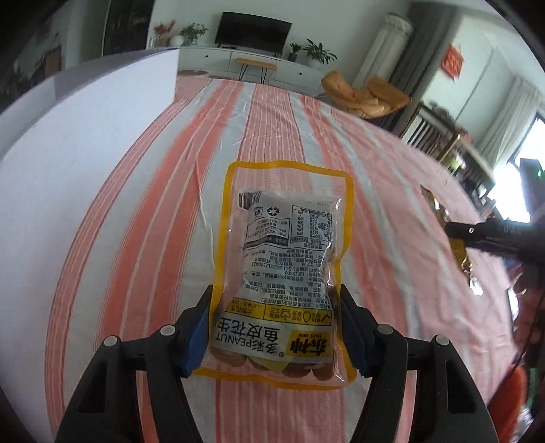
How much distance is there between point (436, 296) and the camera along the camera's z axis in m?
0.170

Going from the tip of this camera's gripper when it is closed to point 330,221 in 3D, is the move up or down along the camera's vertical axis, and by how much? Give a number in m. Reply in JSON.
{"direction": "up", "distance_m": 0.042}

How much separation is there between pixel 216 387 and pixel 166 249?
0.090 m

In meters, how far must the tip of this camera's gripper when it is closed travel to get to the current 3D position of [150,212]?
0.106

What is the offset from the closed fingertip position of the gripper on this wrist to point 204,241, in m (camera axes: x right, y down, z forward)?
(-0.048, -0.030, 0.006)

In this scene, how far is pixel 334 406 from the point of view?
9.2 cm

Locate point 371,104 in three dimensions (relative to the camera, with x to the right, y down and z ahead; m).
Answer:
(0.824, -1.108, 1.415)

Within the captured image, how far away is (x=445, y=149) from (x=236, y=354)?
7.333ft

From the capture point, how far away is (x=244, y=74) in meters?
2.041

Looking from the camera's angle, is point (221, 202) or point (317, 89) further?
point (317, 89)

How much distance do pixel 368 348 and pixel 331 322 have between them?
0.028 metres

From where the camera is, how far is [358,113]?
1500 mm

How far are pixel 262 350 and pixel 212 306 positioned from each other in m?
0.031

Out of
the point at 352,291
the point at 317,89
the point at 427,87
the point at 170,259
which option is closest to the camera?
the point at 170,259

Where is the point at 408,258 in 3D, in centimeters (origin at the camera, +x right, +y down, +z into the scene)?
(14.0, 2.6, 18.9)

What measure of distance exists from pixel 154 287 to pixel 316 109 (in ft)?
1.433

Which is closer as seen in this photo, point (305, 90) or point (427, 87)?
point (427, 87)

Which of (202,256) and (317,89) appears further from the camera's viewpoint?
(317,89)

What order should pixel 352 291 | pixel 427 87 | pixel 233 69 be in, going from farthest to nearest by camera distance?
pixel 233 69
pixel 427 87
pixel 352 291

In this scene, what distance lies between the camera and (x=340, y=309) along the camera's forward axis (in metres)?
0.094

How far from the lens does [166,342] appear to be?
0.199 ft

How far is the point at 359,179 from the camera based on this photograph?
252mm

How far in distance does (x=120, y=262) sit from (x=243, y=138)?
190mm

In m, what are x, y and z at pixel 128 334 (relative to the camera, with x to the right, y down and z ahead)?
(-0.082, 0.056, 0.086)

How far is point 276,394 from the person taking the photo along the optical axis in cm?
9.1

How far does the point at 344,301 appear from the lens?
92mm

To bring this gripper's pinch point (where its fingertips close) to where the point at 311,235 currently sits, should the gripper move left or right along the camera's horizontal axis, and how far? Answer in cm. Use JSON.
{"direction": "right", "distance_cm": 1.9}
